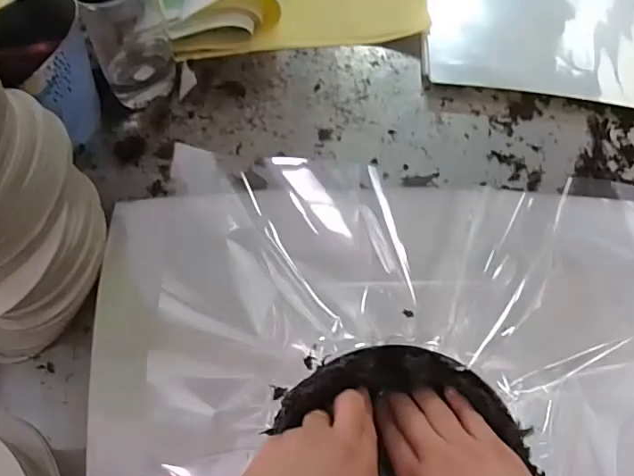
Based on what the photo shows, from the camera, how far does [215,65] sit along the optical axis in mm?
590

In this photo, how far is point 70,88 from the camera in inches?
19.05

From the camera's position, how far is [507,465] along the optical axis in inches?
11.69

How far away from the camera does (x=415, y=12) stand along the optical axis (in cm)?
60.0

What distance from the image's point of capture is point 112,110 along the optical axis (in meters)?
0.57

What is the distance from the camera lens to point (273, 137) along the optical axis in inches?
21.37

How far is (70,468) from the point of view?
1.329 feet

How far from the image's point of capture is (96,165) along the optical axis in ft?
1.79

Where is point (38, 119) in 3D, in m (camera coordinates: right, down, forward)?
(-0.212, -0.097, 0.373)

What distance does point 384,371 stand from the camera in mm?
349
